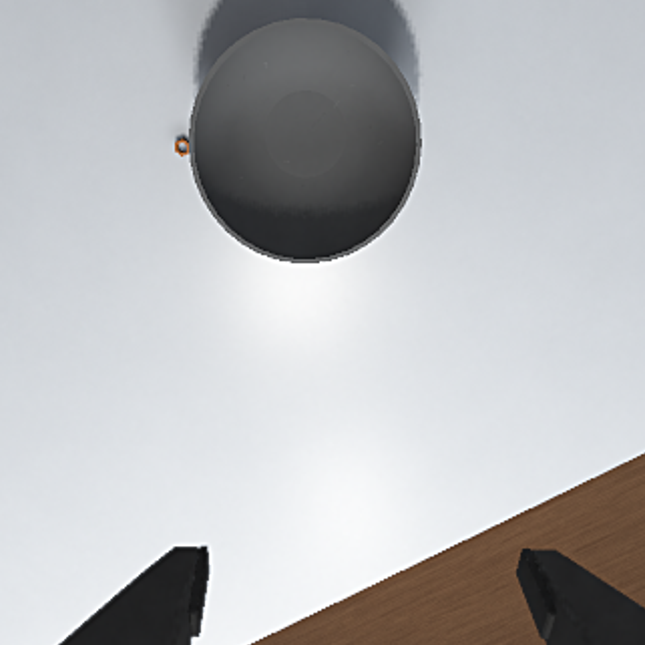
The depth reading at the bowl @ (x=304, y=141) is 42.4 centimeters.
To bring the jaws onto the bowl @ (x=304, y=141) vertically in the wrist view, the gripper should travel 2.4 centimeters up.
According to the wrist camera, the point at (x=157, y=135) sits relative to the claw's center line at 2.7 centimeters up.
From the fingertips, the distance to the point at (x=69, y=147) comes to 39.4 centimeters.
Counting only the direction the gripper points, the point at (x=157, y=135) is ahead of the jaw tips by 35.6 centimeters.
